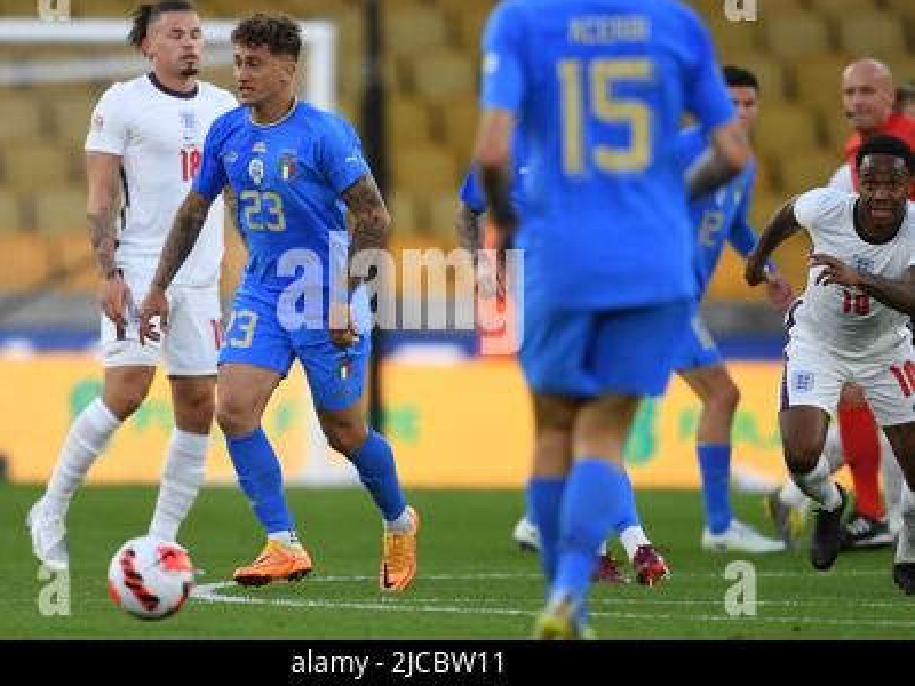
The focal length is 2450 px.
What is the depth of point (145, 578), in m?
7.699
